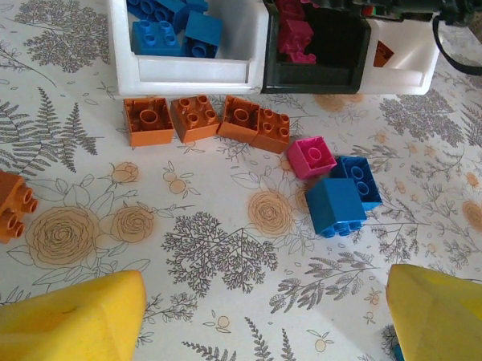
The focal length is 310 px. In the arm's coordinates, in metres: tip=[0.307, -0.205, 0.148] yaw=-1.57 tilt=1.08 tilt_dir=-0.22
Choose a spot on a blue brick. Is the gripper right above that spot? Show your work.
Blue brick: pixel (334, 204)
Where the gripper would land: (186, 331)
Gap right in the picture ≈ 0.100 m
Gap up in the picture ≈ 0.092 m
Picture right, in the arm's axes = (cos(yaw), sin(yaw)) = (cos(-1.57), sin(-1.57)) = (0.001, -1.000)
Picture up, in the arm's axes = (-sin(yaw), cos(yaw)) = (1.000, 0.001)
Move = gap right × picture right + gap up × picture up = 0.100 × (0.001, -1.000) + 0.092 × (1.000, 0.001) = (0.092, -0.100) m
Goal = tip + move = (0.307, -0.205) + (0.092, -0.100) = (0.399, -0.305) m
Length of the move = √(0.092² + (-0.100)²) = 0.136 m
Lined up (within 0.02 m)? 0.136 ≥ 0.02, so no
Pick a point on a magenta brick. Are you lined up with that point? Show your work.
Magenta brick: pixel (311, 160)
Where the gripper would land: (186, 331)
Gap right in the picture ≈ 0.089 m
Gap up in the picture ≈ 0.138 m
Picture right, in the arm's axes = (cos(yaw), sin(yaw)) = (cos(-1.57), sin(-1.57)) = (0.001, -1.000)
Picture up, in the arm's axes = (-sin(yaw), cos(yaw)) = (1.000, 0.001)
Move = gap right × picture right + gap up × picture up = 0.089 × (0.001, -1.000) + 0.138 × (1.000, 0.001) = (0.138, -0.089) m
Goal = tip + move = (0.307, -0.205) + (0.138, -0.089) = (0.445, -0.294) m
Length of the move = √(0.138² + (-0.089)²) = 0.164 m
Lined up (within 0.02 m)? 0.164 ≥ 0.02, so no
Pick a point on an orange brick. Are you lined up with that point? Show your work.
Orange brick: pixel (194, 114)
Where the gripper would land: (186, 331)
Gap right in the picture ≈ -0.018 m, ignoring height (the point only appears right of the landing spot because of the viewpoint)
Gap up in the picture ≈ 0.153 m
Picture right, in the arm's axes = (cos(yaw), sin(yaw)) = (cos(-1.57), sin(-1.57)) = (0.001, -1.000)
Picture up, in the arm's axes = (-sin(yaw), cos(yaw)) = (1.000, 0.001)
Move = gap right × picture right + gap up × picture up = -0.018 × (0.001, -1.000) + 0.153 × (1.000, 0.001) = (0.153, 0.018) m
Goal = tip + move = (0.307, -0.205) + (0.153, 0.018) = (0.460, -0.187) m
Length of the move = √(0.153² + 0.018²) = 0.154 m
Lined up (within 0.02 m)? 0.154 ≥ 0.02, so no
